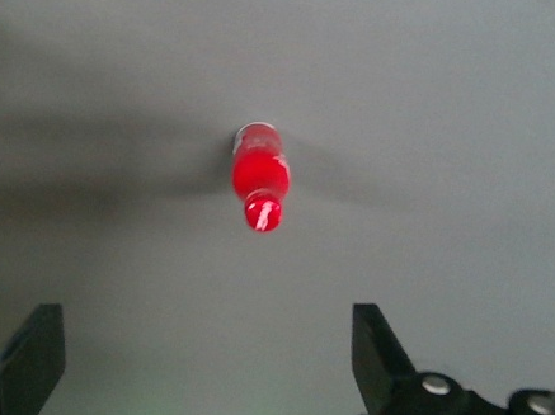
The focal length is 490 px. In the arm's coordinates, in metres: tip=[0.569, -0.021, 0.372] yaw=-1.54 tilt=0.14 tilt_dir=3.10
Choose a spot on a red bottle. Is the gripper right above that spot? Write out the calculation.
Red bottle: pixel (259, 175)
Going straight down, the gripper lands at: (229, 97)
Gap right in the image ≈ 0.027 m
Gap up in the image ≈ -0.042 m
Image right, in the arm's axes = (cos(yaw), sin(yaw)) = (cos(-1.54), sin(-1.54)) = (0.031, -1.000)
Image up, in the arm's axes = (-sin(yaw), cos(yaw)) = (1.000, 0.031)
Move = gap right · image right + gap up · image up = 0.027 · (0.031, -1.000) + (-0.042) · (1.000, 0.031) = (-0.041, -0.028) m
Goal = tip + move = (0.569, -0.021) + (-0.041, -0.028) = (0.528, -0.049) m
Length of the move = √((-0.041)² + (-0.028)²) = 0.050 m
Lined up (within 0.02 m)? 0.050 ≥ 0.02, so no
